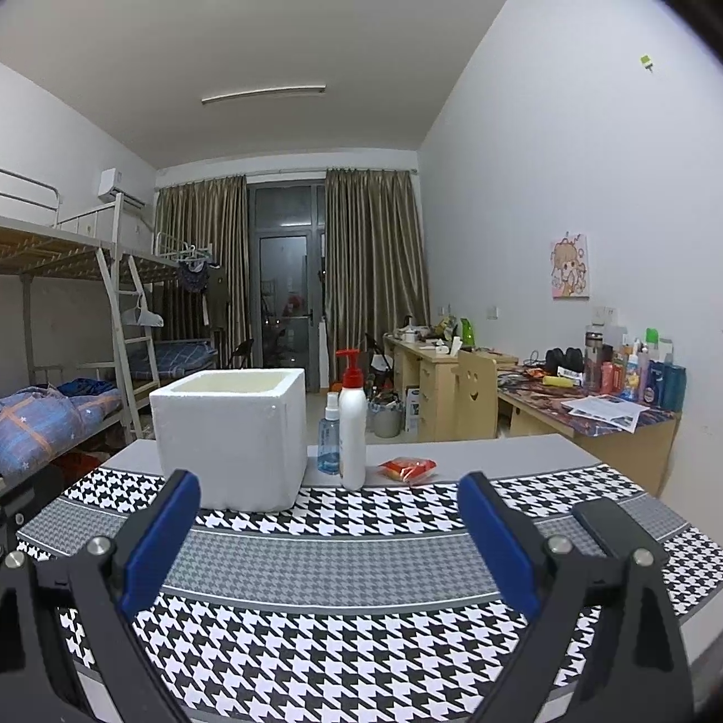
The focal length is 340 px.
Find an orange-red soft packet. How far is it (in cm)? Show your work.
Location: (411, 470)
Edges: (380, 469), (429, 472)
Size in the image = √((429 - 380)² + (472 - 469)²) = 49 px
Physical size ≈ 7.6 cm
Distance = focal length · physical size / size in the image = 340 · 7.6 / 49 = 52.7 cm
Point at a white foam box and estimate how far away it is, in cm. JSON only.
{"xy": [232, 427], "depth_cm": 38.5}
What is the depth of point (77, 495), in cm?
40.5
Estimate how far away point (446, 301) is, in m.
3.223
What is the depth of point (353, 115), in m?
2.799
